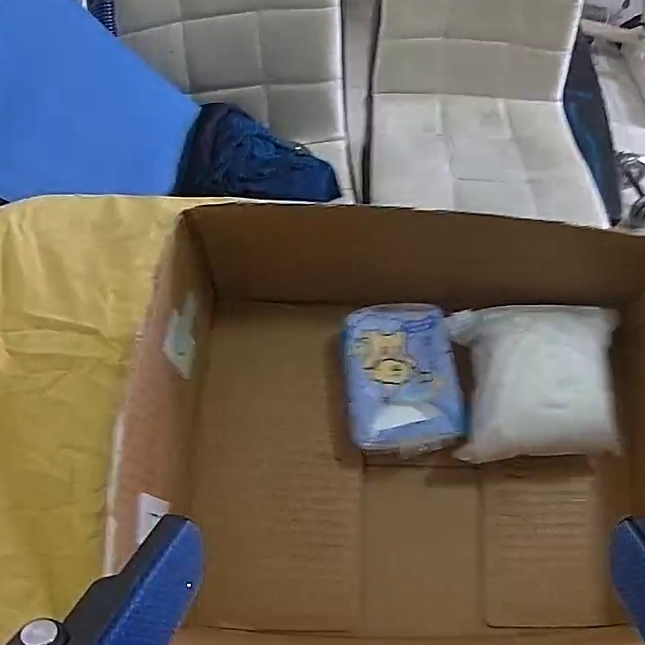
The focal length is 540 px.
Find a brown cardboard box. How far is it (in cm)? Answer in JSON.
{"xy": [343, 561], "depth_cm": 35.4}
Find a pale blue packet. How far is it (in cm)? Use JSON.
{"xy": [402, 384], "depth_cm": 37.6}
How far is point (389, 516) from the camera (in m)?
0.37
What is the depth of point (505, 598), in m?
0.35
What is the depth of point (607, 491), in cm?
38.3
